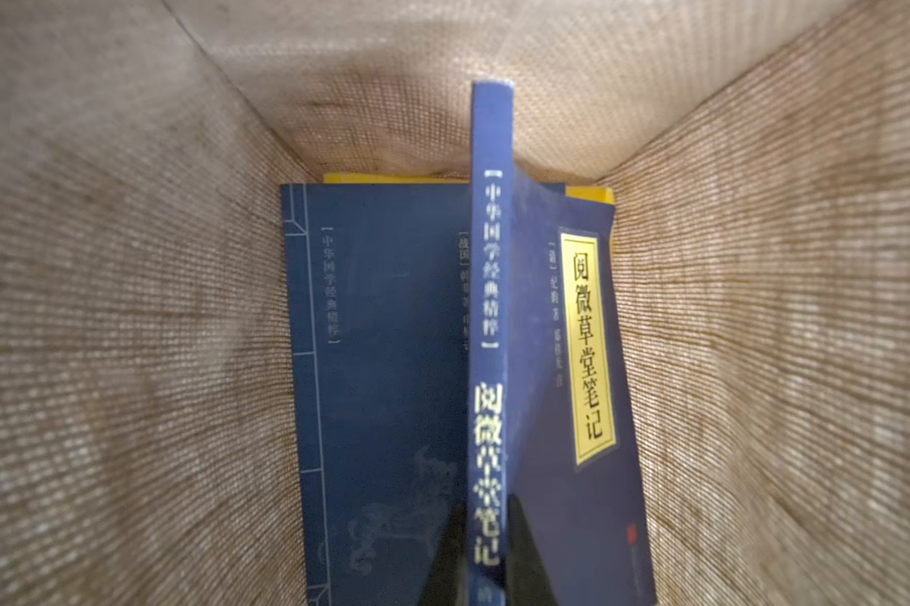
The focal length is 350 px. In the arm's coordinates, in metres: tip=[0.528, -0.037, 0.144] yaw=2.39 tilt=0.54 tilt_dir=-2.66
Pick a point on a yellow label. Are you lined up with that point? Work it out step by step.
Yellow label: pixel (579, 247)
Spot straight below the gripper: (485, 511)
Error right in the image ≈ 0.044 m
Error up in the image ≈ 0.077 m
Image right, in the arm's axes = (cos(yaw), sin(yaw)) = (cos(2.39), sin(2.39)) = (-0.731, 0.683)
Image up, in the arm's axes = (-sin(yaw), cos(yaw)) = (-0.683, -0.731)
Move = error right · image right + error up · image up = 0.044 · (-0.731, 0.683) + 0.077 · (-0.683, -0.731) = (-0.085, -0.026) m
Target = tip + move = (0.528, -0.037) + (-0.085, -0.026) = (0.443, -0.063) m
Distance to move = √((-0.085)² + (-0.026)²) = 0.089 m
Lined up (within 0.02 m)? 0.089 ≥ 0.02, so no
